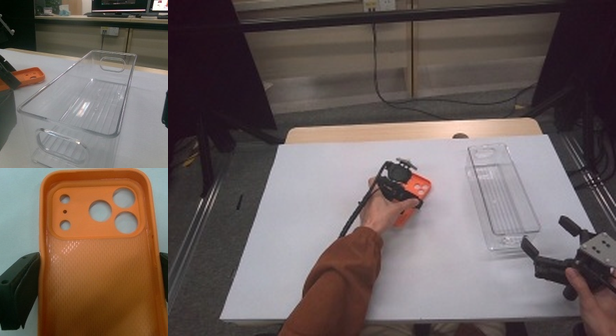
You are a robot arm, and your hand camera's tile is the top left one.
- The bin located at (84,105) is how far from the camera? Measure in metres.
= 0.28
- does the point at (60,37) sit further than 4 metres away from the lens
(yes/no)
= No
- Is the camera more than 0.38 metres away from the point at (50,86)? (yes/no)
= No
- What's the distance to the point at (102,49) from the camera position? Measure in metres.
= 1.60
- Is the point at (76,50) in excess of 4.2 metres from the lens? (yes/no)
= No
- i need the depth for the point at (134,80)
Measure in metres.
= 0.38
